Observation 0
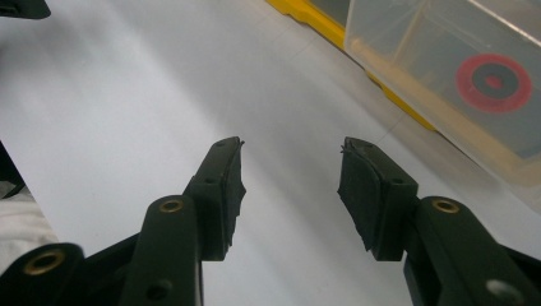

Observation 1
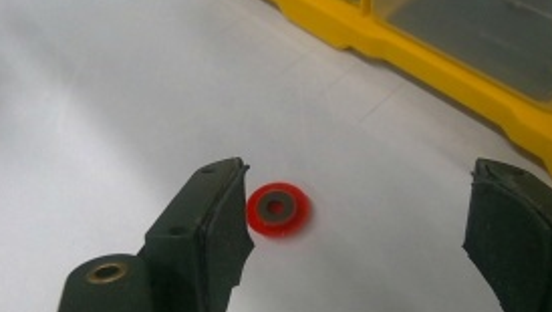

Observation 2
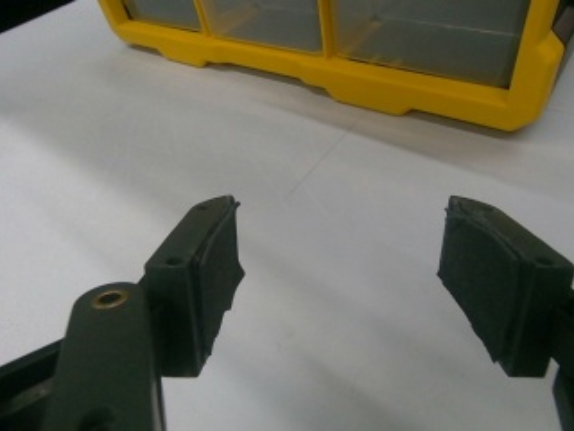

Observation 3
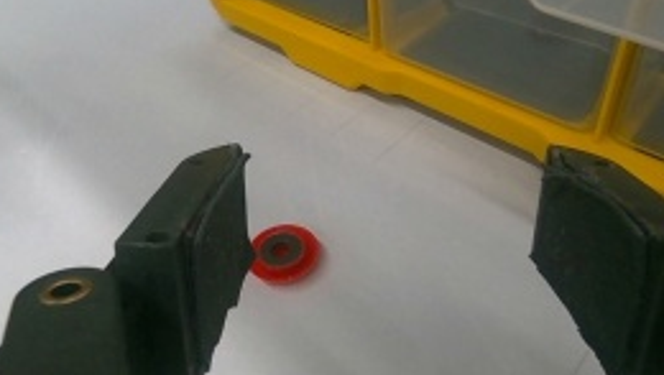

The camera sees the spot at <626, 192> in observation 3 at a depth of 8.6 centimetres.
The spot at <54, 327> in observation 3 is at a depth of 6.5 centimetres.
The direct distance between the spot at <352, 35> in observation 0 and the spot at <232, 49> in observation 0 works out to 12.3 centimetres.
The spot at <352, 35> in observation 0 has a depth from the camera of 24.7 centimetres.
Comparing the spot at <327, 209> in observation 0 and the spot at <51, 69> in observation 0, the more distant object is the spot at <51, 69> in observation 0.
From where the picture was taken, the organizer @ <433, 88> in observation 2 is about 21.7 centimetres away.
